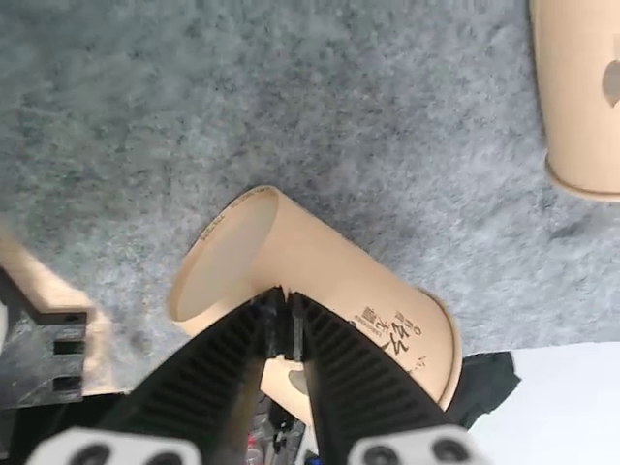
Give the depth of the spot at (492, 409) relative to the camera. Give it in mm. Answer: ~733 mm
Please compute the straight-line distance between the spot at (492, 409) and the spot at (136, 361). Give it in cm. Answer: ~70.7 cm
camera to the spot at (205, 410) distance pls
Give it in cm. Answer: ~8.6 cm
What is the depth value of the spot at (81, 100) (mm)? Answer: ~128 mm
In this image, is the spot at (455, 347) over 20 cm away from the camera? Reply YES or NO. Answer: NO
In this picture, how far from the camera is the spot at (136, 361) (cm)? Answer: ~17.6 cm
